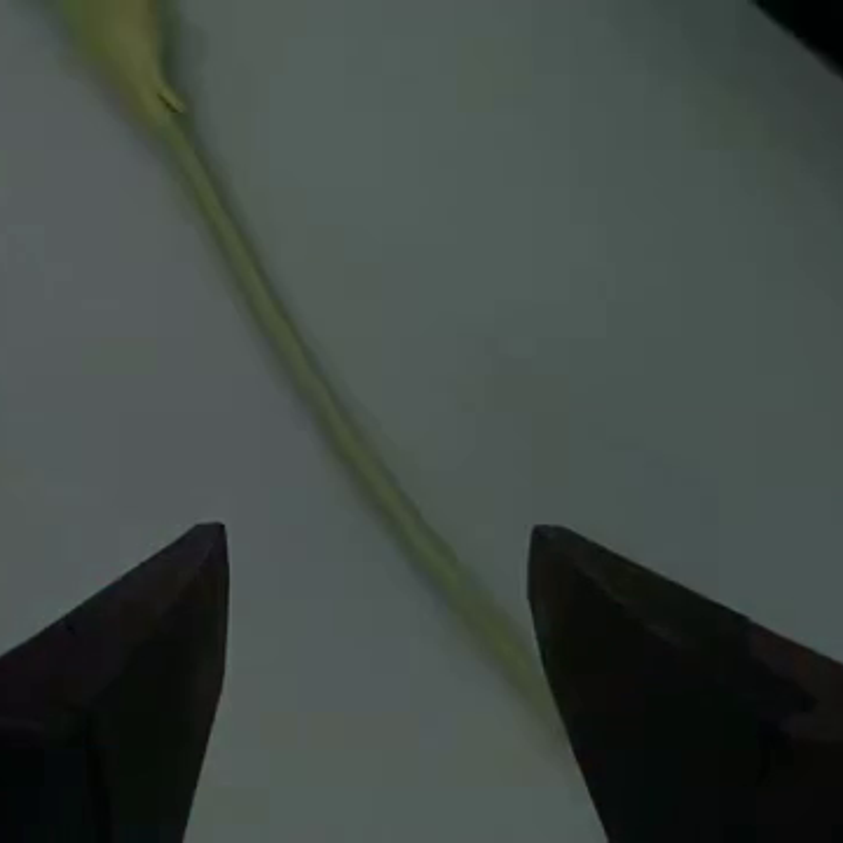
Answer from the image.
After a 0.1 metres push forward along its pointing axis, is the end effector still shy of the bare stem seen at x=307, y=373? No
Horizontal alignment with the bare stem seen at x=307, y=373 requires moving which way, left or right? Left
